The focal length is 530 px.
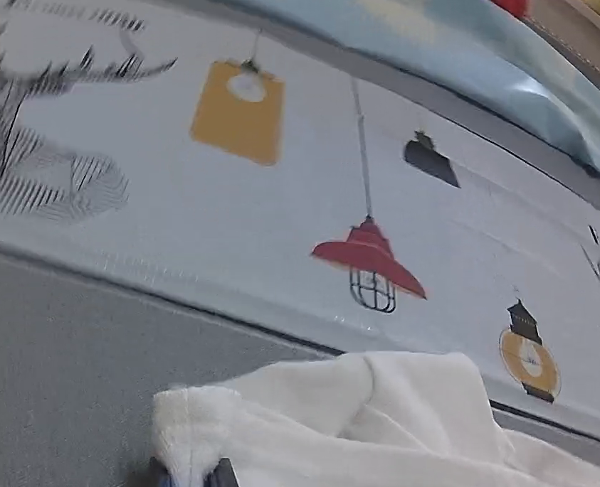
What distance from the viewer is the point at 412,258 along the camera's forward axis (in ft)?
1.152

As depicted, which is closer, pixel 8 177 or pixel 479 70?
pixel 8 177

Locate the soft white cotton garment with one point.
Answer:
(420,456)

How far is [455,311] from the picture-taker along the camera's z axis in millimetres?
339

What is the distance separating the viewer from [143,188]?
289mm

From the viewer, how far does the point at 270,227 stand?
0.310 metres

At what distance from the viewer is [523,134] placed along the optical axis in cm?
61.4

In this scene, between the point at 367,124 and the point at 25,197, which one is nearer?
the point at 25,197

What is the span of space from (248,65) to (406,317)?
0.802 feet

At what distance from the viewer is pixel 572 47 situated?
3.989 feet

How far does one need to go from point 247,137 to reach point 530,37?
59.3 centimetres

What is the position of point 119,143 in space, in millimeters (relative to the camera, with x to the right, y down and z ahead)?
(-105, -62, 304)

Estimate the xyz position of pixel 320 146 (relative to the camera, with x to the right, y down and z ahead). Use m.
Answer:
(0.016, -0.072, 0.389)

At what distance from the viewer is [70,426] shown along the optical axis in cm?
18.9

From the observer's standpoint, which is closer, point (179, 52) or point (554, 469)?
point (554, 469)

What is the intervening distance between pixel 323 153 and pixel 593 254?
0.325 m

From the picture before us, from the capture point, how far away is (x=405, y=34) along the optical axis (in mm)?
582

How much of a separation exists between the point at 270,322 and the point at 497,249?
0.233 m
